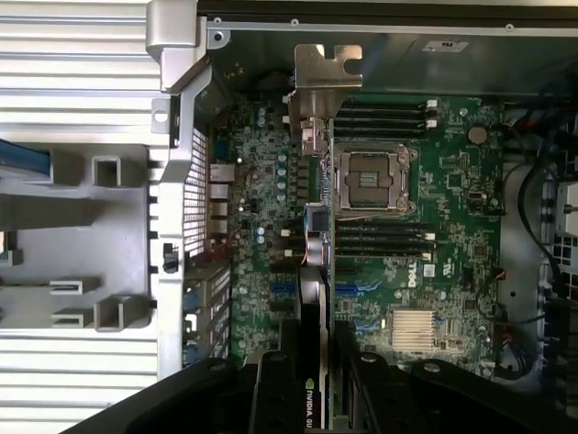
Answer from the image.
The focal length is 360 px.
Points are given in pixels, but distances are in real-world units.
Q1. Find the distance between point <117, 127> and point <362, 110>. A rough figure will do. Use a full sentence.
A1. Measured point to point, point <117, 127> and point <362, 110> are 0.27 m apart.

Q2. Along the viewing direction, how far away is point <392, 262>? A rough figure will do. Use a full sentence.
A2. The distance from the camera to point <392, 262> is 0.38 m.

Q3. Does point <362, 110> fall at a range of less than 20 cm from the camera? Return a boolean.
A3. False

